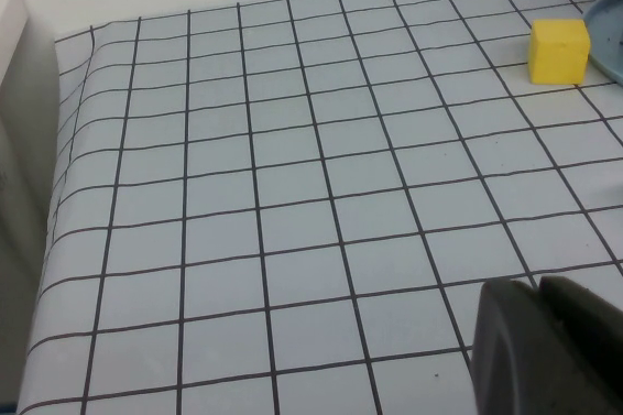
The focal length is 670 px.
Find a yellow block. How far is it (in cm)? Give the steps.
Location: (560, 43)
Edges: (559, 20), (559, 84)
Span in pixels = 84 - 20 = 64 px
Physical span ≈ 4.9 cm
Distance from the camera = focal length × physical span / span in pixels = 670 × 4.9 / 64 = 51.3 cm
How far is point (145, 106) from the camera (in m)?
0.565
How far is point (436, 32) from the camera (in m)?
0.609
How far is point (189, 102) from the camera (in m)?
0.562
